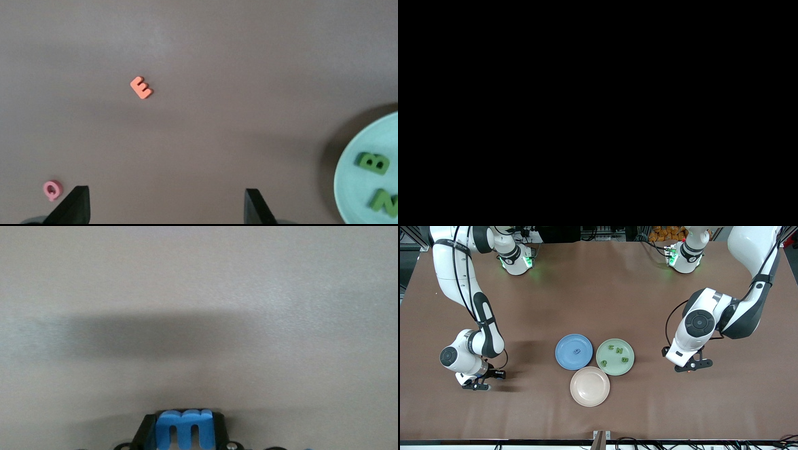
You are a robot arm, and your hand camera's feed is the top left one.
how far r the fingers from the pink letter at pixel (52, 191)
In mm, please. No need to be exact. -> 395
